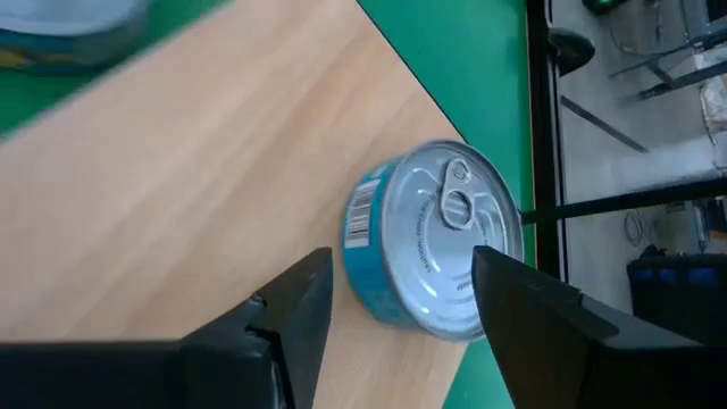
how far do I still have to push forward to be even with the blue-labelled tin at (x=429, y=206)
Use millimeters. Answer in a sentence.
=> It's 53 millimeters.
Do we move right or left to line up with the blue-labelled tin at (x=429, y=206)? Tell me briefly.
=> right
